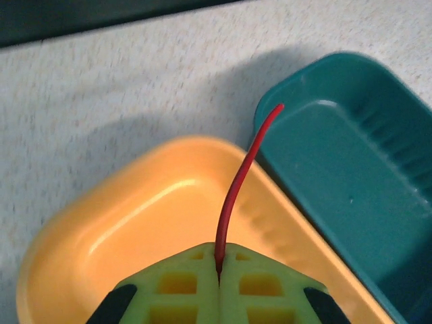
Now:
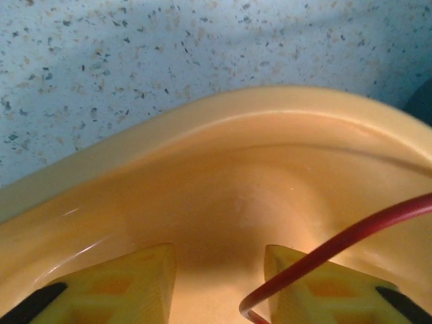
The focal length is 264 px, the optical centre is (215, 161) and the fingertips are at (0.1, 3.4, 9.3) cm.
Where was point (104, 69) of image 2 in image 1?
[115, 148]
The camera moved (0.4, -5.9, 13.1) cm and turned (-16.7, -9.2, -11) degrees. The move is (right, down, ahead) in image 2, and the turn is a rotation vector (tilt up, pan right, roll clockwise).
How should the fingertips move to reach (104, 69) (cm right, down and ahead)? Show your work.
In image 1: (115, 148)
Lens distortion: small
With the camera's turn undone = (115, 148) rotated by (16.7, 9.2, 11) degrees = (168, 54)
Shift in x = 168 - 104 = 64 px
Pixels from centre = 168 - 215 = -47 px
Depth = (focal length * move right - pixels from centre * move ahead) / shift = (264 * 0.4 - (-47) * 13.1) / 64 = (105.6 - (-615.7)) / 64 = 721.3 / 64 = 11.3 cm
Right of the camera = (x - centre x) * depth / focal length = (104 - 215) * 11.3 / 264 = -4.8 cm
Down from the camera = (y - centre y) * depth / focal length = (69 - 161) * 11.3 / 264 = -3.9 cm
Offset = (right, down, depth) - fingertips = (-4.8, -3.9, 11.3) - (0.1, 3.4, 9.3) = (-4.9, -7.3, 2.0) cm
Is that point where the fingertips would close? no
